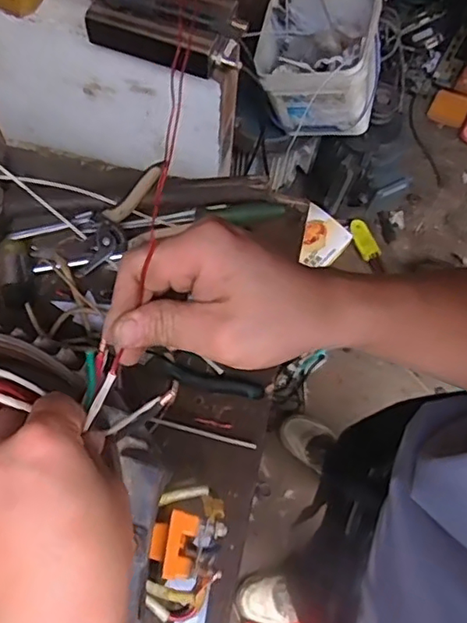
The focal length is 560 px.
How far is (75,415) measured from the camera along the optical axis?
0.864 feet

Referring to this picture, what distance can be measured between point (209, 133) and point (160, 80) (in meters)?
0.090

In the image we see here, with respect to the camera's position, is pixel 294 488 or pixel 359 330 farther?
pixel 294 488

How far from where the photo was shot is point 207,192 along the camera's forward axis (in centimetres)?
66.2

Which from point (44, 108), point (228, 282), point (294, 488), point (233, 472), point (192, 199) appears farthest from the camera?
point (294, 488)

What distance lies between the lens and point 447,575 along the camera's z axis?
0.348 m

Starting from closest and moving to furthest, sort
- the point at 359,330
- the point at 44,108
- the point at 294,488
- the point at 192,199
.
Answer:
the point at 359,330
the point at 192,199
the point at 44,108
the point at 294,488

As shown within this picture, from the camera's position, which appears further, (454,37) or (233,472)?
(454,37)

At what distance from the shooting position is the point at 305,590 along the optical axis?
1.295m

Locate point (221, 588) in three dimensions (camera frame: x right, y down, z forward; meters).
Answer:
(-0.013, 0.277, 0.555)

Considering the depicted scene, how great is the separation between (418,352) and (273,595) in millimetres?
1130

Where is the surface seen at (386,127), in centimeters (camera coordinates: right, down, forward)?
(33.3, -40.2, 124.7)

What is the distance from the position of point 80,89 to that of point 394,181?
0.827 m

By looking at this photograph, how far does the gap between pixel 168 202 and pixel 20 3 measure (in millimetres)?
273

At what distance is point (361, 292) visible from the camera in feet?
0.985

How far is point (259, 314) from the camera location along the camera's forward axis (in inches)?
10.60

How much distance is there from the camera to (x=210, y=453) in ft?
1.916

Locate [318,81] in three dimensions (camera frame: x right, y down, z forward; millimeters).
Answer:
(159, -433, 1070)

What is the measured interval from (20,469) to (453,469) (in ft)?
0.865

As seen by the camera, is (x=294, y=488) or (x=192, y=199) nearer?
(x=192, y=199)

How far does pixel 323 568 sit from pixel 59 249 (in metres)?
1.043

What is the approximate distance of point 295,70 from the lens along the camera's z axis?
1069 mm

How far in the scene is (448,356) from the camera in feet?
1.115
